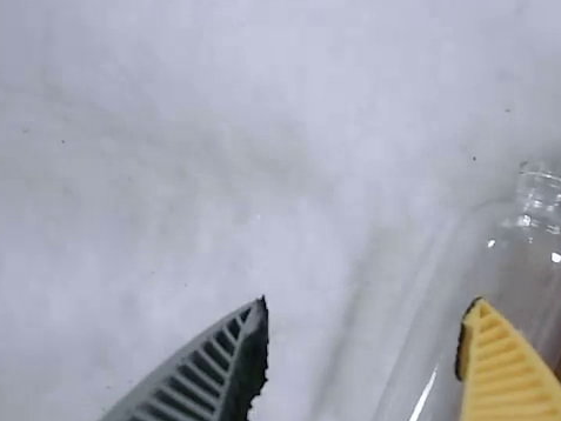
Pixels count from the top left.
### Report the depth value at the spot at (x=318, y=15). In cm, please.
17.6

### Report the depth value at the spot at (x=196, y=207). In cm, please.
17.4

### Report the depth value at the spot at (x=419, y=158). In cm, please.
17.5

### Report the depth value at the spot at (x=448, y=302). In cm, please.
17.4

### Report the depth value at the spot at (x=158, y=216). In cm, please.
17.4

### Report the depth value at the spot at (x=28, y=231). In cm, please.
17.3

